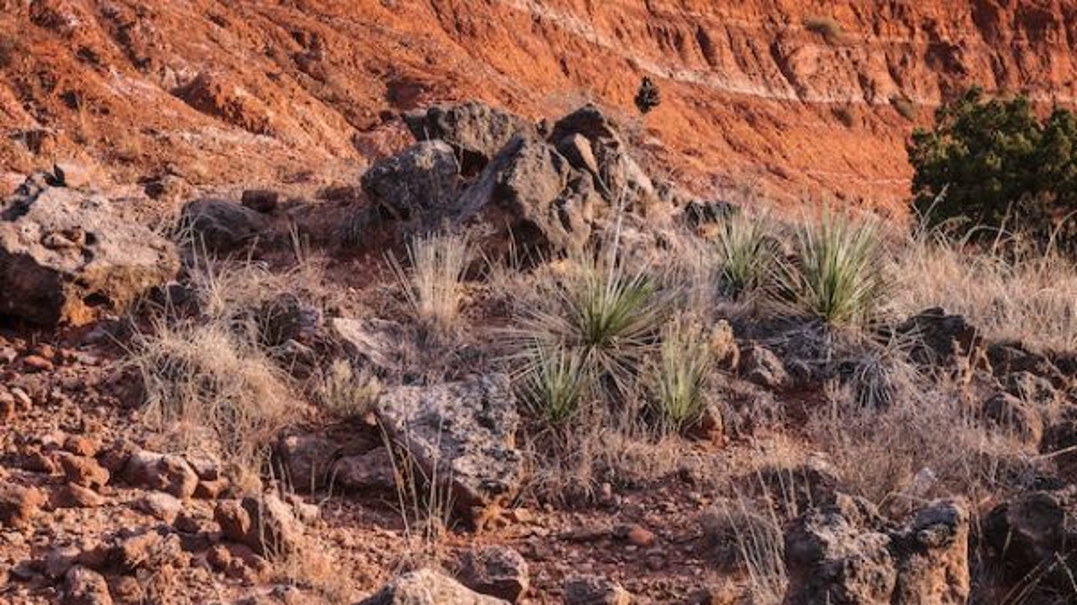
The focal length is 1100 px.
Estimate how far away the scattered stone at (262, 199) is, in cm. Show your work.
Opposite edges: (240, 197), (279, 202)
True span ~ 27.9 cm
Span in the image = sqrt((279 - 240)**2 + (202 - 197)**2) = 39 px
Depth = focal length * true span / span in the image = 1100 * 27.9 / 39 = 786.9 cm
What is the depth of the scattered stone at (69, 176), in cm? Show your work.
Opposite edges: (52, 170), (90, 179)
True span ~ 27.5 cm
Span in the image = sqrt((90 - 52)**2 + (179 - 170)**2) = 39 px
Depth = focal length * true span / span in the image = 1100 * 27.5 / 39 = 775.6 cm
